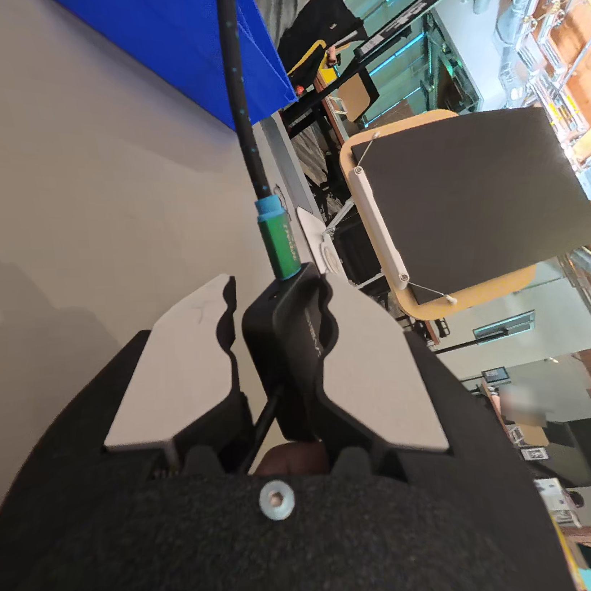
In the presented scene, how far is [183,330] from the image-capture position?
9.0 centimetres

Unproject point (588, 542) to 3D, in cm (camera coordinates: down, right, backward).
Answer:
(336.0, 395.1, -411.6)

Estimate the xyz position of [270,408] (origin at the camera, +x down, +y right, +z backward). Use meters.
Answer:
(0.043, -0.010, -0.109)

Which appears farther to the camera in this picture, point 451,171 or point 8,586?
point 451,171

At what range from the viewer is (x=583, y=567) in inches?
130.43

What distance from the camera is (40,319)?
13.7cm

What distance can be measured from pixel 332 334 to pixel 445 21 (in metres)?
6.576

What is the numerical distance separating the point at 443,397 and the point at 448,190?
52.0 centimetres

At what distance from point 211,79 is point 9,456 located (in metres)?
0.401

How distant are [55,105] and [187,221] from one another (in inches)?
4.56

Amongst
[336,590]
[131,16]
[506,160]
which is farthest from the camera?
[506,160]

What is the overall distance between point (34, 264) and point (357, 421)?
0.176 metres

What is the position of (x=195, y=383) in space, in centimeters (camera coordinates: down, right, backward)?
(2.3, -2.6, -7.3)

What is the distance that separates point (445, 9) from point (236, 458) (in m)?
6.720

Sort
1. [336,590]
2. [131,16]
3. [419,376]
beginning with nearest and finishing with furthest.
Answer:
[336,590] < [419,376] < [131,16]

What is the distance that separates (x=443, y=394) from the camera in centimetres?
7.4

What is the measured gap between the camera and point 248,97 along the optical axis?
39.3 cm

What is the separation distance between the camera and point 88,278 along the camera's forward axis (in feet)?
0.546

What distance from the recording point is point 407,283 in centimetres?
46.4

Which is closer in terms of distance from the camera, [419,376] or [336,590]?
[336,590]

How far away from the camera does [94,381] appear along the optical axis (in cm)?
7.1

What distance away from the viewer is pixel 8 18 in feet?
0.610

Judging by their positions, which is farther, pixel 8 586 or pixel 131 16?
pixel 131 16
